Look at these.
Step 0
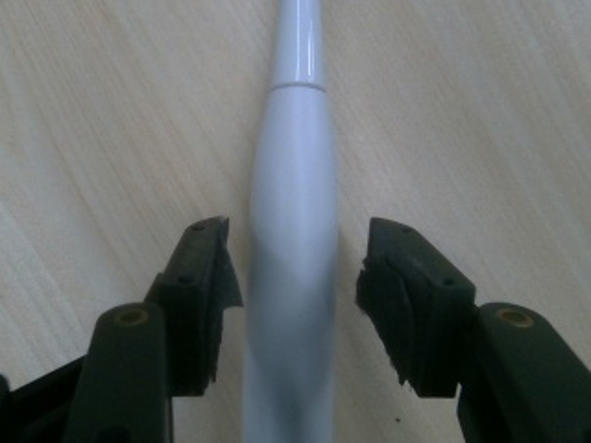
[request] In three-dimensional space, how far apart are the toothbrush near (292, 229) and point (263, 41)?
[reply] roughly 7.1 cm
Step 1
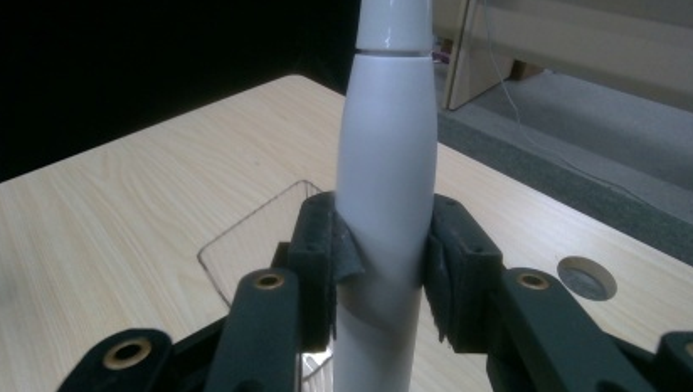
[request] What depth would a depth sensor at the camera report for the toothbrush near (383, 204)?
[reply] Around 8.5 cm.
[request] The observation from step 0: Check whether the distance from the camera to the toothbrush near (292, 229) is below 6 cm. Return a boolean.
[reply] False
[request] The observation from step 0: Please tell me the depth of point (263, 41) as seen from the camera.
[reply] 12.9 cm from the camera.
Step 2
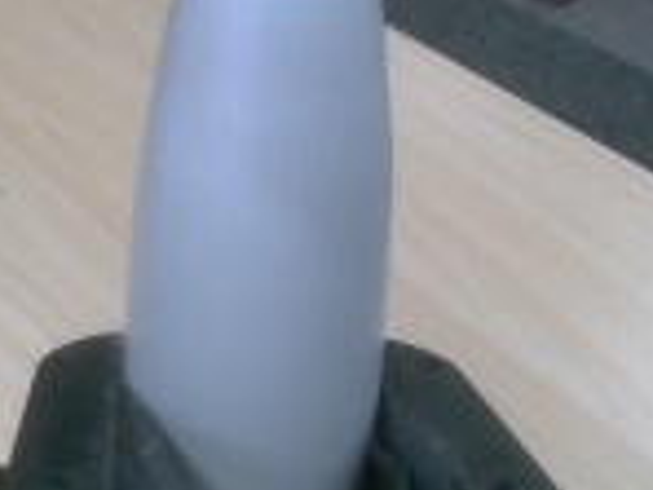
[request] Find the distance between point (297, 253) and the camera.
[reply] Roughly 8.3 cm.
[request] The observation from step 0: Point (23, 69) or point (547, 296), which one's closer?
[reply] Point (23, 69) is nearer.
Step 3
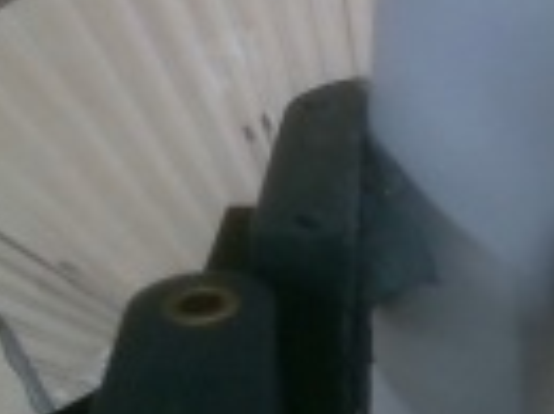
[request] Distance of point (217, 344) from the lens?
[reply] 6.7 cm, roughly.
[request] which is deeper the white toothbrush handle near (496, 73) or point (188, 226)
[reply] point (188, 226)
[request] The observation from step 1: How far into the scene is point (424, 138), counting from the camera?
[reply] 8.3 cm, roughly.
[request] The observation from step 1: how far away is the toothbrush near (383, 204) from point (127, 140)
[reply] About 54.0 cm, straight-line.
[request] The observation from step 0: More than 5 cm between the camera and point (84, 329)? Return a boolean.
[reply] True
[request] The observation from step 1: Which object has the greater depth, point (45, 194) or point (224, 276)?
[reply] I think point (45, 194).
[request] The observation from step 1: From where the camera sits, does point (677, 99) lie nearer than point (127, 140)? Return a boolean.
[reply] False
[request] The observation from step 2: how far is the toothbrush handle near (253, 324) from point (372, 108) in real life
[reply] approx 2.1 cm
